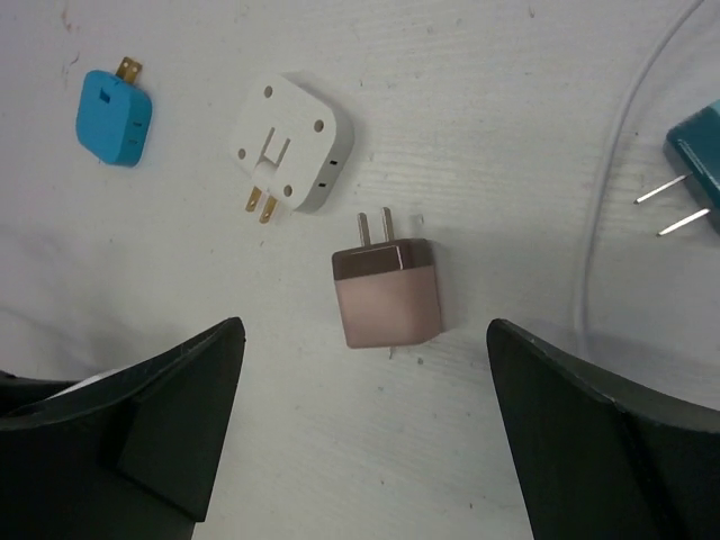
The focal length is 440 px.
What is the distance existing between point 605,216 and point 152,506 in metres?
0.168

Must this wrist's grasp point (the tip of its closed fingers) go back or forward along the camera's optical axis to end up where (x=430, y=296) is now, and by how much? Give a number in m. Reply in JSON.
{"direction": "forward", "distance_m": 0.037}

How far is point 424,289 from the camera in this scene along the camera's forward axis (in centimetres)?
18.4

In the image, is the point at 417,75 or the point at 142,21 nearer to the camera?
the point at 417,75

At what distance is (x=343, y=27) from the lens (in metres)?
0.220

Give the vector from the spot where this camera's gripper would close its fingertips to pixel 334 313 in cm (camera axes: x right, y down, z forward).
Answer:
(-1.7, 0.1, 8.3)

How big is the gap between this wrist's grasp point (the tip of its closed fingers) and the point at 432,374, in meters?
0.069

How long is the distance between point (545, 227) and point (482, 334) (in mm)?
52

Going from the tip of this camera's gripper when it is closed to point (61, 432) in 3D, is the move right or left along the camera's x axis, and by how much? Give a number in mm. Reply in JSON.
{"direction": "left", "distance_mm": 44}

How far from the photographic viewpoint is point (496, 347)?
0.141 meters

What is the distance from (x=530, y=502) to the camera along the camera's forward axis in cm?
11.1

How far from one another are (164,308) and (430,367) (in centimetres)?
20.1

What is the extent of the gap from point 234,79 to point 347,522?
26.0cm

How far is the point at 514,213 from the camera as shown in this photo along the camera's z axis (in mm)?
182

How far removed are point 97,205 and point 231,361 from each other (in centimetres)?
28.3

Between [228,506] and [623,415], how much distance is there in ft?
0.929

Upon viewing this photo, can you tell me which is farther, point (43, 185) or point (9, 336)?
point (9, 336)

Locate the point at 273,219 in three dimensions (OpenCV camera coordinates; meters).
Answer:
(-0.054, -0.032, 0.251)

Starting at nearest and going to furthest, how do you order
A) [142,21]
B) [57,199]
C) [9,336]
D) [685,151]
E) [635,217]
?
[685,151] < [635,217] < [142,21] < [57,199] < [9,336]

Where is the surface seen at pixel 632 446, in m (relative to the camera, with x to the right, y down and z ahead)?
(0.040, 0.026, 0.067)

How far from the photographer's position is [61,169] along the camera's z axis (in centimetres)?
37.5

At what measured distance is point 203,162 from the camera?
11.03 inches

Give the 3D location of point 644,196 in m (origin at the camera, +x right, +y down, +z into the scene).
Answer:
(0.099, -0.029, 0.158)

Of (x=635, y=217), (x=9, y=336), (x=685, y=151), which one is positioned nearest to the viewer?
(x=685, y=151)

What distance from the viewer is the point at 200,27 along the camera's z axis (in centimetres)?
27.4

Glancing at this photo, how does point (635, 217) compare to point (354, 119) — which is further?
point (354, 119)

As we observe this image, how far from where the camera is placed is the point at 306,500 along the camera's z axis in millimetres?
250
